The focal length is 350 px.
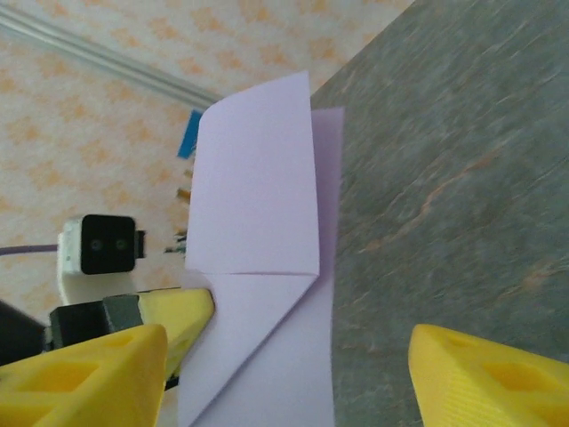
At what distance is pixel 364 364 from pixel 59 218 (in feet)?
1.93

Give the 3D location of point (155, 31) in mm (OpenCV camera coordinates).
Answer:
(-239, -322, 619)

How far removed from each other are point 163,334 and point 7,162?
2.317ft

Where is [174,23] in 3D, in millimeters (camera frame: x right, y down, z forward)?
(-194, -320, 591)

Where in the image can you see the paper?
[258, 196]

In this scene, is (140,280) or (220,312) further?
(140,280)

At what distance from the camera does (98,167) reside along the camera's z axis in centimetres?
66.8

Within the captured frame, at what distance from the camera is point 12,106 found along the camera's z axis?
24.72 inches

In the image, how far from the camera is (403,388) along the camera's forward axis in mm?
279

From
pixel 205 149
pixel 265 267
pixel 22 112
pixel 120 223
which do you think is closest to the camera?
pixel 265 267

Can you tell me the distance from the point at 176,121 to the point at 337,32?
1.280ft

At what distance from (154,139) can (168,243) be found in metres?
0.22

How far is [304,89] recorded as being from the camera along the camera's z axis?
17.8cm

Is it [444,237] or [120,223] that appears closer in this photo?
[120,223]

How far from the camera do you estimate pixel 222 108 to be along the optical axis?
0.695 feet

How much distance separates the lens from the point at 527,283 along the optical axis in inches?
8.52

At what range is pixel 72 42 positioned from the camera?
0.67 meters

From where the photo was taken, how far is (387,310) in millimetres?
320
